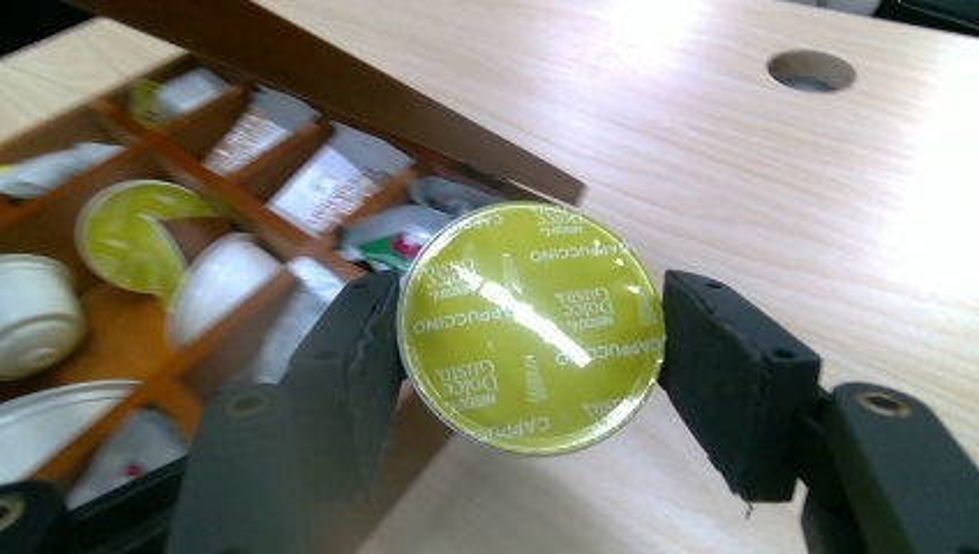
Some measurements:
the glazed lid at 532,331 how wide
Answer:
roughly 44 millimeters
Looking at this photo, what's the depth of the white cup at 42,319?
Answer:
roughly 200 millimeters
